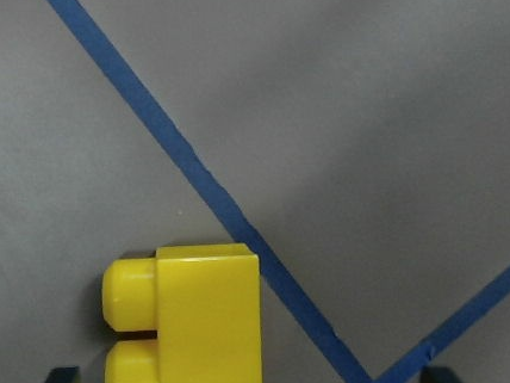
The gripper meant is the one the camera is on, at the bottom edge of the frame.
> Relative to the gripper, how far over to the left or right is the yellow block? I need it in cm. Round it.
2 centimeters left
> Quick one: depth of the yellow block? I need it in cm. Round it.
20 centimeters
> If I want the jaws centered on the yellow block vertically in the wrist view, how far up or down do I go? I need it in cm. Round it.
1 centimeter up
